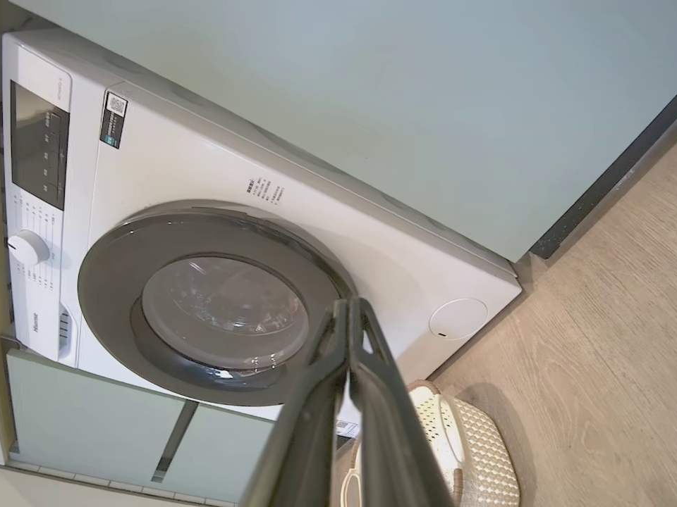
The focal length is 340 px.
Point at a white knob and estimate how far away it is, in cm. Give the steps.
Position in the image: (27, 248)
Endpoints: (19, 230), (36, 264)
Apparent size = √((36 − 19)² + (264 − 230)²) = 38 px
Physical size ≈ 5.9 cm
Distance from the camera = focal length × physical size / apparent size = 340 × 5.9 / 38 = 52.8 cm
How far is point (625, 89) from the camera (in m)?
0.443
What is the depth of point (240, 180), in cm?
47.9
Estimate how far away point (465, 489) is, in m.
0.440
